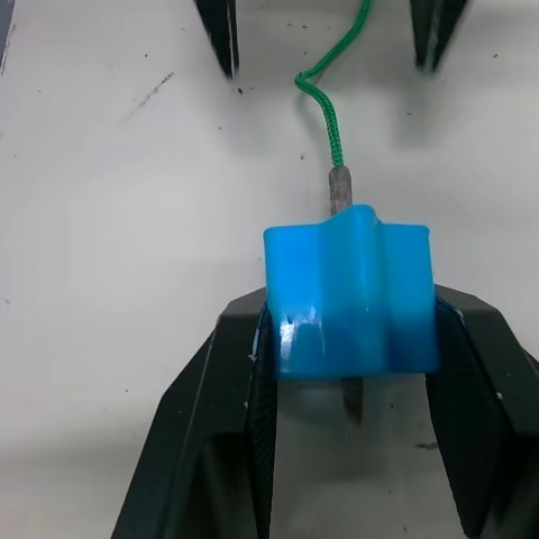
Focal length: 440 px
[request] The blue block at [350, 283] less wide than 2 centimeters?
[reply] nope
